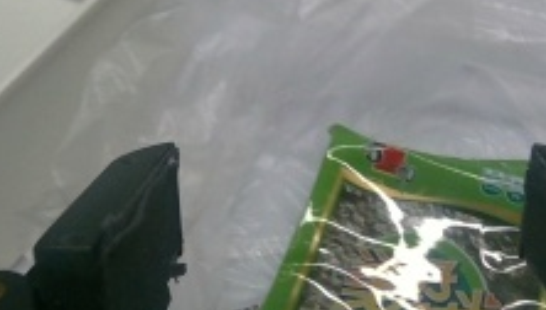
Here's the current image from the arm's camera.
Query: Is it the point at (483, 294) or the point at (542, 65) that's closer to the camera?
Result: point at (483, 294)
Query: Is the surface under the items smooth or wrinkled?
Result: Wrinkled
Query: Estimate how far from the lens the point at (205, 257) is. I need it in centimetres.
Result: 22.9
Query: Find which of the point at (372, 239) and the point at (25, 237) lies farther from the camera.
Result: point at (25, 237)
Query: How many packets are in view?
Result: There is one packet.
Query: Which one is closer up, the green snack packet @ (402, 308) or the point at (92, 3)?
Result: green snack packet @ (402, 308)
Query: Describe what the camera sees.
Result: A shiny green packet with a dark middle and a small red vehicle picture lies on a crinkled, pale plastic-like surface. Dark gripper fingers show at the left and right edges of the photo. A plain pale area is visible in the top left corner.
